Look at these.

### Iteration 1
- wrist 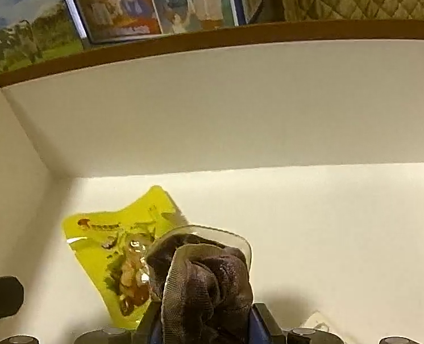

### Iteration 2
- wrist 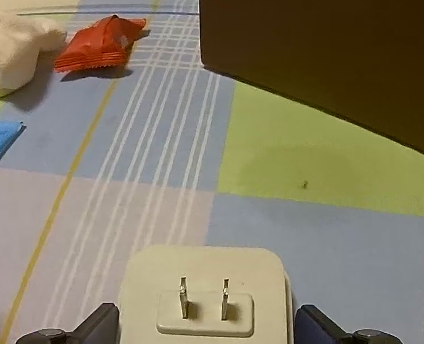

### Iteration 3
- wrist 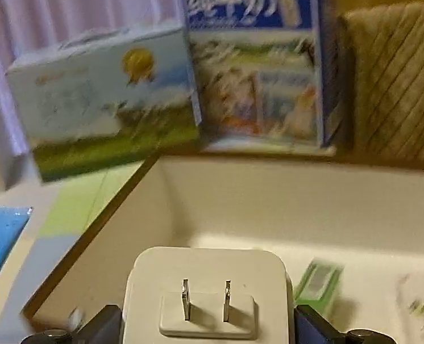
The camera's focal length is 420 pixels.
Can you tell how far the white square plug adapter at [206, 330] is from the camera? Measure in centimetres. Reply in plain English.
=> The distance from the camera to the white square plug adapter at [206, 330] is 11.4cm.
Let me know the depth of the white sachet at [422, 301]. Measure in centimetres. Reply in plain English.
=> From where the picture was taken, the white sachet at [422, 301] is about 36.5cm away.
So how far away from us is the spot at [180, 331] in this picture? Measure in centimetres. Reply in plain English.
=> The camera depth at the spot at [180, 331] is 11.4cm.
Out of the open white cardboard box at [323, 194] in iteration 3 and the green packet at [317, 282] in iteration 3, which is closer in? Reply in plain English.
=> Between the green packet at [317, 282] in iteration 3 and the open white cardboard box at [323, 194] in iteration 3, the nearer to the camera turns out to be the green packet.
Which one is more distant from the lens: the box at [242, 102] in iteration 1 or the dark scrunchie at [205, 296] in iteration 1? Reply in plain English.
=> Of the box at [242, 102] in iteration 1 and the dark scrunchie at [205, 296] in iteration 1, the camera is farther from the box.
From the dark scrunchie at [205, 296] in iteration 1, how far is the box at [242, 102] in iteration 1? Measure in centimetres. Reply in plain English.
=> A straight line from the dark scrunchie at [205, 296] in iteration 1 to the box at [242, 102] in iteration 1 would be 17.8cm long.
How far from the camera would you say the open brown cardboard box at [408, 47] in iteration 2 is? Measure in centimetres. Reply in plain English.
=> The range from the camera to the open brown cardboard box at [408, 47] in iteration 2 is 18.5cm.
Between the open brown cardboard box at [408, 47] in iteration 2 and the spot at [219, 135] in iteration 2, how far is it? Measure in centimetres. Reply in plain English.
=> From the spot at [219, 135] in iteration 2 to the open brown cardboard box at [408, 47] in iteration 2 it is 11.0cm.
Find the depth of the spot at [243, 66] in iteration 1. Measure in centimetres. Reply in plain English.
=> Relative to the camera, the spot at [243, 66] in iteration 1 sits at a depth of 26.1cm.
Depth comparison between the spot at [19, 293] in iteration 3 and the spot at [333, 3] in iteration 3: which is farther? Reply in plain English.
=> Checking the spot at [19, 293] in iteration 3 against the spot at [333, 3] in iteration 3, the farther from the camera turns out to be the spot at [333, 3] in iteration 3.
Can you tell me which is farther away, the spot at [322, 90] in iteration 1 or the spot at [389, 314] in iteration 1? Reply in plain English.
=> Depth comparison of the spot at [322, 90] in iteration 1 and the spot at [389, 314] in iteration 1: the farther is the spot at [322, 90] in iteration 1.
